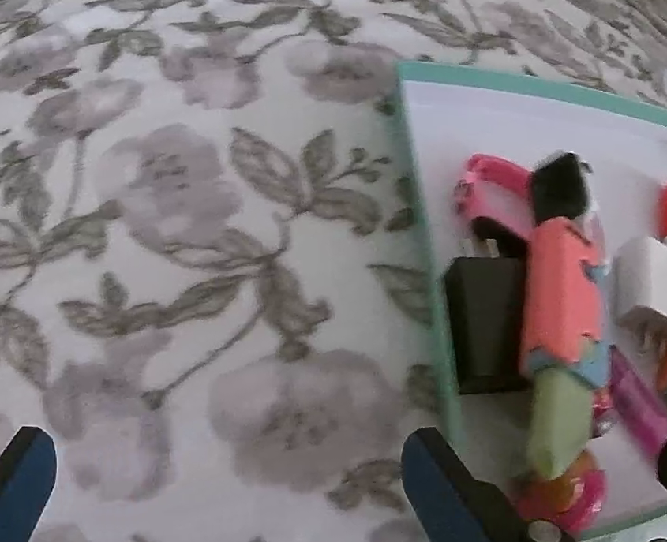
Operator: Looking at this photo, what's the depth of the spot at pixel (84, 540)? Reply in plain English.
Robot: The spot at pixel (84, 540) lies at roughly 0.151 m from the camera.
Operator: Along the viewing direction, how far away is the spot at pixel (583, 181)? Reply in plain English.
Robot: In this image, the depth of the spot at pixel (583, 181) is roughly 0.199 m.
Operator: which of the spot at pixel (127, 13) and the spot at pixel (428, 380) does the camera see from farther away
Reply in plain English.
Robot: Of the spot at pixel (127, 13) and the spot at pixel (428, 380), the more remote from the camera is the spot at pixel (127, 13).
Operator: Camera-wise, the spot at pixel (461, 11) or the spot at pixel (509, 319), which is closer? Reply in plain English.
Robot: Of the two, the spot at pixel (461, 11) and the spot at pixel (509, 319), the one nearest the camera is the spot at pixel (509, 319).
Operator: Does the spot at pixel (522, 319) fall at a range of less than 0.1 m from the camera? (yes/no)
Robot: No
